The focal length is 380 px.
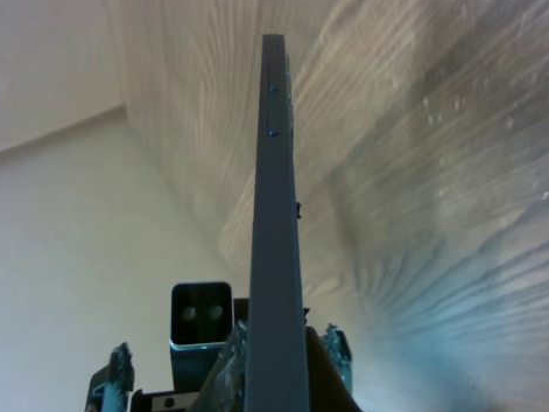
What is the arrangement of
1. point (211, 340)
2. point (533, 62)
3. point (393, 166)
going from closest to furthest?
point (533, 62) → point (211, 340) → point (393, 166)

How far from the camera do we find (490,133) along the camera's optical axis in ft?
0.65

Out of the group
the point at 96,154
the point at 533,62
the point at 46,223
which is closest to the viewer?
the point at 533,62

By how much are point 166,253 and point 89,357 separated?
253 mm

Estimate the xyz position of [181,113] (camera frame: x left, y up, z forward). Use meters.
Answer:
(0.141, 0.140, 0.580)

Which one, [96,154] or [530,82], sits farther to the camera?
[96,154]

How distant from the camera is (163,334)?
80.7 centimetres

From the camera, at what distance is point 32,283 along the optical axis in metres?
0.79

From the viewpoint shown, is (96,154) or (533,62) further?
(96,154)

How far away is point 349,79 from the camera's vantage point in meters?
0.26

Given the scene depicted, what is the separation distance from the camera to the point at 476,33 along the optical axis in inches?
6.99

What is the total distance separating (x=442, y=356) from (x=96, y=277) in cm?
71.3

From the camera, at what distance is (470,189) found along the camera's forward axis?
0.23 metres

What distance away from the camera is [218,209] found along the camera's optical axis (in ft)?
2.25

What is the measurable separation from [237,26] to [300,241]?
24.8 centimetres

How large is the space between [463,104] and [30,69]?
683 millimetres

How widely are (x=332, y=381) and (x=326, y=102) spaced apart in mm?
256

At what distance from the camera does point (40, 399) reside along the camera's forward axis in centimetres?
73.1

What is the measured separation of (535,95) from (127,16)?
0.56 m

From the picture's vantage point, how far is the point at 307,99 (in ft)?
1.02

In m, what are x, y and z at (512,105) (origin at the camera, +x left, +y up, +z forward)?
(-0.117, 0.049, 0.181)

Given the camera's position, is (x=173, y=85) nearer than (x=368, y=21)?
No

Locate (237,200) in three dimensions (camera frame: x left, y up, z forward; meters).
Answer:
(0.056, 0.009, 0.577)
